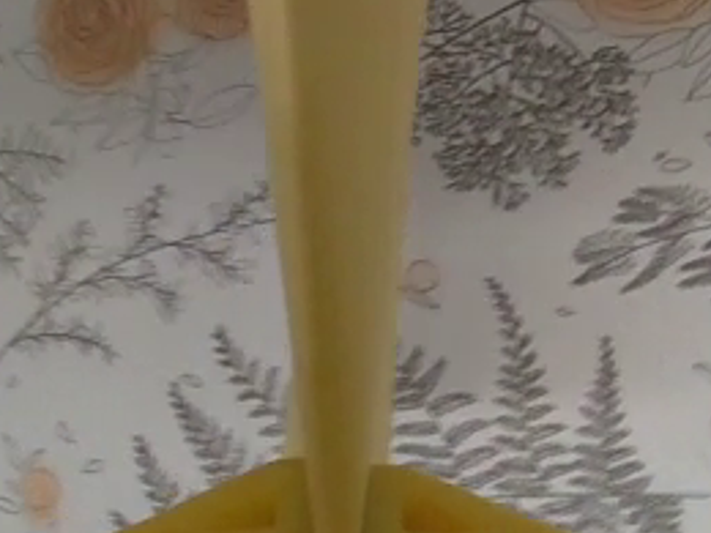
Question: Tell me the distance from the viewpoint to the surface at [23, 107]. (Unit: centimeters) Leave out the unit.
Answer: 29.6

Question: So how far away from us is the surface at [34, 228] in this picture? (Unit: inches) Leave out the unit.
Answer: 11.6

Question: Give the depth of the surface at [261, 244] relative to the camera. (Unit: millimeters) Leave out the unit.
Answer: 268

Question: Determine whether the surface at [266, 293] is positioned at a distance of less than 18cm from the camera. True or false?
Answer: false

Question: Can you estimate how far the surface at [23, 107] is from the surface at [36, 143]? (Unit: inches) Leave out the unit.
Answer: 0.5

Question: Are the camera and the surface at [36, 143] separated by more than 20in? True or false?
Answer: false

